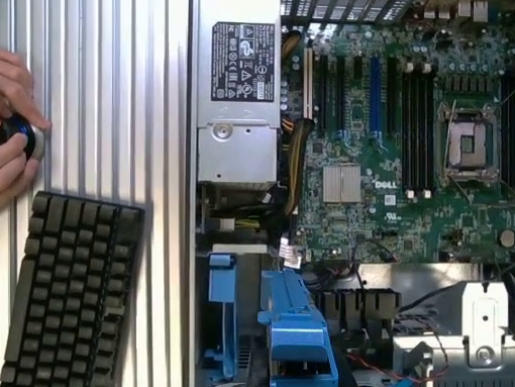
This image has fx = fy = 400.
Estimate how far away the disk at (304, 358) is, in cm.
11.2
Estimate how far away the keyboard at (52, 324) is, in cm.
44.8
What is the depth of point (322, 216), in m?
0.472
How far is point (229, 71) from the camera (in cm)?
31.8
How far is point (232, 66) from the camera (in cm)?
31.8
